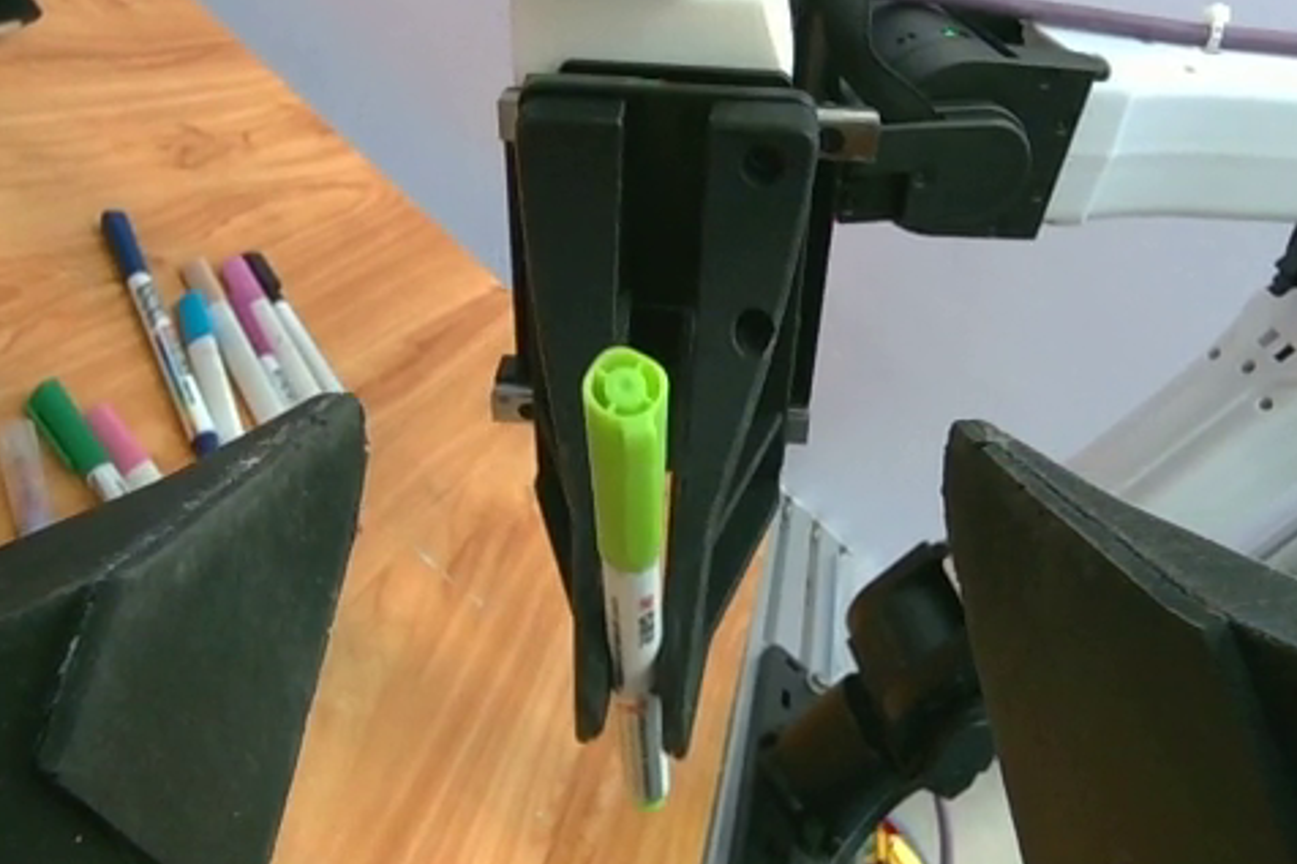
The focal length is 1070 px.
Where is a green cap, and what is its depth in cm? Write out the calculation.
Pixel: (628, 382)
Edges: (589, 459), (666, 459)
Apparent size = 666 - 589 = 77 px
Actual size ≈ 1.1 cm
Depth = focal length * actual size / apparent size = 1070 * 1.1 / 77 = 15.3 cm
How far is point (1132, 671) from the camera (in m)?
0.089
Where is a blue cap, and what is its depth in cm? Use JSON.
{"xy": [192, 309], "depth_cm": 48.2}
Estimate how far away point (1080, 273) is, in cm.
75.8
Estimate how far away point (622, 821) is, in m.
0.449
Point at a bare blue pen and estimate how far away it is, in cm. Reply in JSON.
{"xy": [121, 235], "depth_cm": 48.7}
